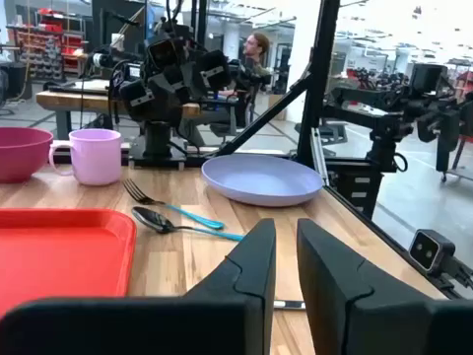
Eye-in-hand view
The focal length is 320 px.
Measured against the claw, the tray near (25, 255) lies left.
The tray near (25, 255) lies ahead of the gripper tips, along the gripper axis, by 22 centimetres.
The up/down offset of the tray near (25, 255) from the tool axis, in the gripper frame, is 15 centimetres down.
